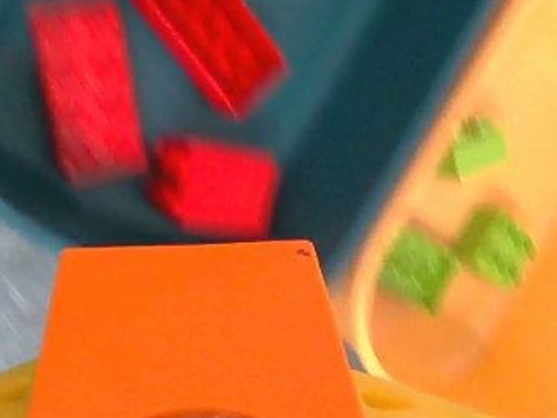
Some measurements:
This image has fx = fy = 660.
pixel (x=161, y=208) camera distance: 11in
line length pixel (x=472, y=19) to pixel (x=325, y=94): 3in
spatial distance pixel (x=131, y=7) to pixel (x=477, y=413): 9in
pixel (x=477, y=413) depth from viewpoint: 3in
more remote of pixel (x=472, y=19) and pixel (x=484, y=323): Pixel (x=484, y=323)
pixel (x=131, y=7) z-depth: 10in
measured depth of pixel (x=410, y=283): 14in
